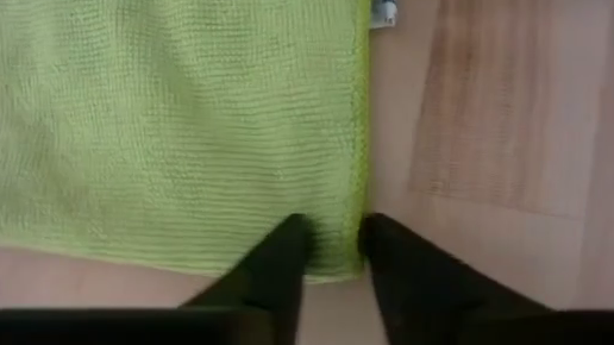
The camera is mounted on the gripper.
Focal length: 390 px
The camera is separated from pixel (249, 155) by 11cm.
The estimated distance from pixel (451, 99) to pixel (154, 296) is 10cm.
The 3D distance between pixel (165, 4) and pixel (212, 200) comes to 6cm.
